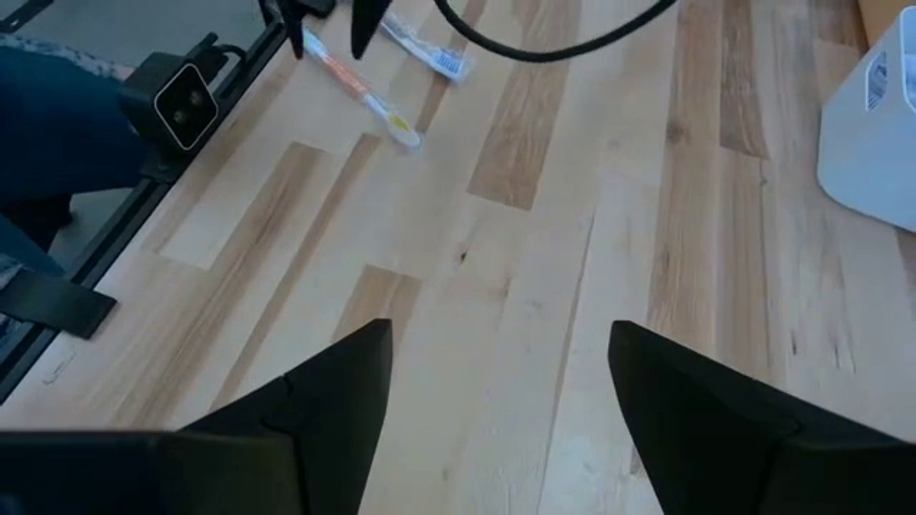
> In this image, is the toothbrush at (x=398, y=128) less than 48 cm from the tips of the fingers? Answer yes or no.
Yes.
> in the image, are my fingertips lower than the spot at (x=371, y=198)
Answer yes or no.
Yes.
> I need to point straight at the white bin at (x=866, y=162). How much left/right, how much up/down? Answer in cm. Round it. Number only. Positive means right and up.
[27, 1]
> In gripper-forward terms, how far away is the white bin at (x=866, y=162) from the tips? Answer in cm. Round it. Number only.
23
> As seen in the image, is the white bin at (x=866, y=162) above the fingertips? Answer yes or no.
Yes.
